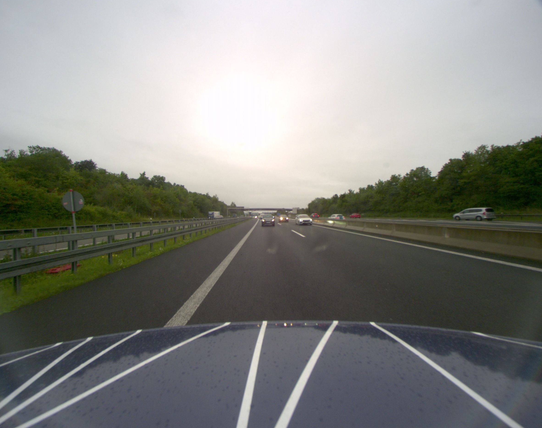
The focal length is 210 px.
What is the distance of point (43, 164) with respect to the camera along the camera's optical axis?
154 ft

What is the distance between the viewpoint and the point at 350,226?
18.7 meters

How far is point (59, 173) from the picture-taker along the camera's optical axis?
49.6m

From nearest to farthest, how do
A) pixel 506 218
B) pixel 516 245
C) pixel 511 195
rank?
pixel 516 245
pixel 506 218
pixel 511 195

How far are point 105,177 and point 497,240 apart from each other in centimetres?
7664

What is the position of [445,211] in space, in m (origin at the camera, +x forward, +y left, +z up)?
(42.85, -34.91, 0.41)

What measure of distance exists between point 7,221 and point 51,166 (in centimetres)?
4237

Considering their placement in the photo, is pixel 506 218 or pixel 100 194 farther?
pixel 100 194

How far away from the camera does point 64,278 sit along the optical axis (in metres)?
6.22

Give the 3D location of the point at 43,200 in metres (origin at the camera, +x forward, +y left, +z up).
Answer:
(20.55, 23.03, 1.37)

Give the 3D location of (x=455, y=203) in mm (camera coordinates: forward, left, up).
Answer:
(40816, -35035, 1875)

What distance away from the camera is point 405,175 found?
185 ft

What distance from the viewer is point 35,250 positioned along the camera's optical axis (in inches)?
179

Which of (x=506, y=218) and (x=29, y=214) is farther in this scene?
(x=506, y=218)

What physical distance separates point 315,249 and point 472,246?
18.4ft

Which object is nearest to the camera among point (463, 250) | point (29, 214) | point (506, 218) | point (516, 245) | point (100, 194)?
point (516, 245)

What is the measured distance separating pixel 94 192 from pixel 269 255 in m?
61.9

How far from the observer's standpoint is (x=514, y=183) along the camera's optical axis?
3300 cm

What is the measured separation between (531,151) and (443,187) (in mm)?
12734

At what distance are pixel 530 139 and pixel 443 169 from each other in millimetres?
13396

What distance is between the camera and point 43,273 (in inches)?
177

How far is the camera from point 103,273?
621cm

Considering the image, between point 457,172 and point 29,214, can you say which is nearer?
point 29,214
